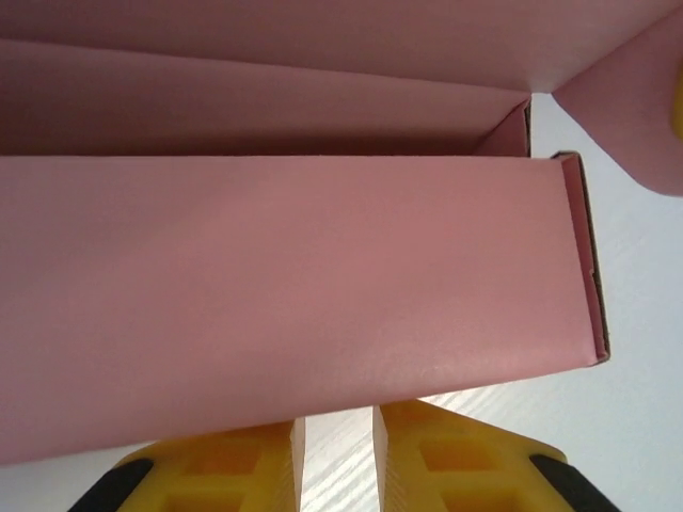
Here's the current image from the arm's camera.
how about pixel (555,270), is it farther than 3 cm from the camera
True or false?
true

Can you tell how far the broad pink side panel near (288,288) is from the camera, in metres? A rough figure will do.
0.06 m

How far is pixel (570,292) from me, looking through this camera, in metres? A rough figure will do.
0.07 m

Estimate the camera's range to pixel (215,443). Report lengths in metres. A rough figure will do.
0.07 m

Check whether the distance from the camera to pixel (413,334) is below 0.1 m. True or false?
true

